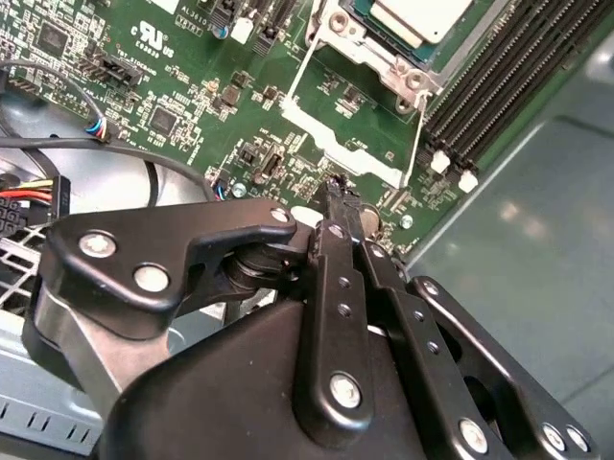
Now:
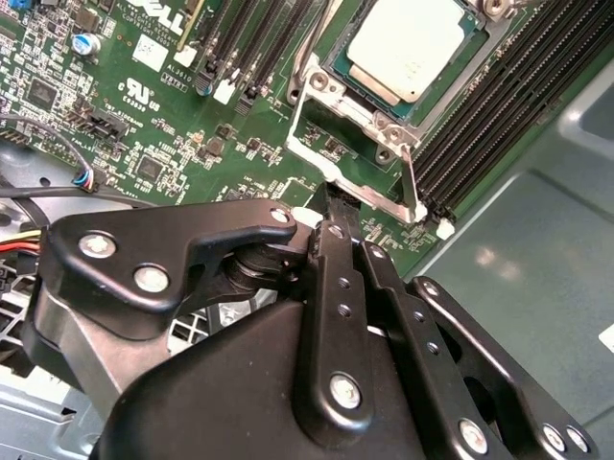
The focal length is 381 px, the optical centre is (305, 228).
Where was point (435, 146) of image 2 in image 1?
[458, 91]
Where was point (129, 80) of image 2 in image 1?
[143, 24]
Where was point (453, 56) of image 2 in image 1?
out of view
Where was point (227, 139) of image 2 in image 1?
[243, 87]
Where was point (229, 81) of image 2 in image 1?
[247, 20]
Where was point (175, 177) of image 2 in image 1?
[189, 130]
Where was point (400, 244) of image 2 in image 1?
[419, 202]
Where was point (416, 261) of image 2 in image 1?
[436, 220]
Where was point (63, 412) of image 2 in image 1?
hidden
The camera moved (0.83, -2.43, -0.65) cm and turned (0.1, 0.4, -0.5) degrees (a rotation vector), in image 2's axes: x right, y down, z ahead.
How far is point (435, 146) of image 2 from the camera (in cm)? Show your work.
Same point in image 1: (458, 91)
Lens distortion: small
Without the rotation = (458, 91) rotated by (-0.1, -0.4, 0.5) degrees = (456, 93)
Parallax in y = 93 − 146 = -53 px
Pixels from centre = 93 − 228 = -135 px
Depth = (focal length × move down − pixels from centre × move ahead) ÷ parallax = (381 × (-2.43) − (-135) × (-0.65)) ÷ (-53) = (-925.83 − 87.75) ÷ (-53) = -1013.58 ÷ (-53) = 19.1 cm
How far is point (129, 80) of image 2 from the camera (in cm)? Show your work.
Same point in image 1: (143, 24)
Lens distortion: small
Without the rotation = (143, 24) rotated by (-0.1, -0.4, 0.5) degrees = (142, 23)
Parallax in y = 23 − 80 = -57 px
Pixels from centre = 23 − 228 = -205 px
Depth = (focal length × move down − pixels from centre × move ahead) ÷ parallax = (381 × (-2.43) − (-205) × (-0.65)) ÷ (-57) = (-925.83 − 133.25) ÷ (-57) = -1059.08 ÷ (-57) = 18.6 cm
